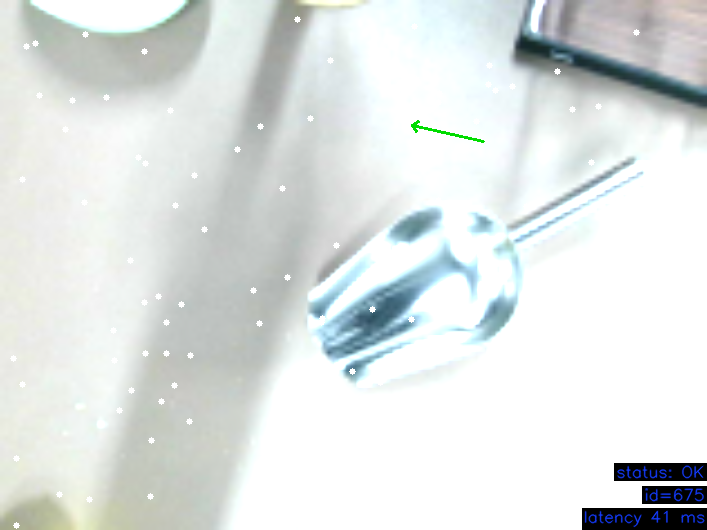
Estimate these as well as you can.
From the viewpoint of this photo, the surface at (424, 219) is 33.8 centimetres away.
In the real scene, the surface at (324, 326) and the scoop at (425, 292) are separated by 7.5 centimetres, point to point.
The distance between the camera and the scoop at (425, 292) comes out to 34.4 centimetres.
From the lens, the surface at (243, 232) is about 36.5 centimetres away.
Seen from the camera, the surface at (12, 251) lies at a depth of 36.0 centimetres.
